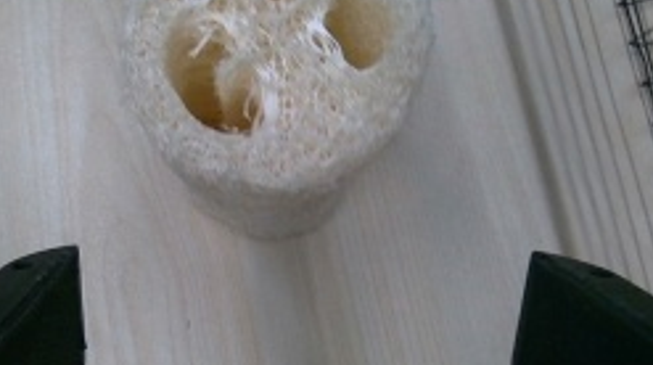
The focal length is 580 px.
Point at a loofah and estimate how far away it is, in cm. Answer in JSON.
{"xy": [278, 35], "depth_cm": 10.9}
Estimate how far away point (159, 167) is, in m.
0.19
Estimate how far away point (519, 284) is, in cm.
18.0
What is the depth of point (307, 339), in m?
0.18
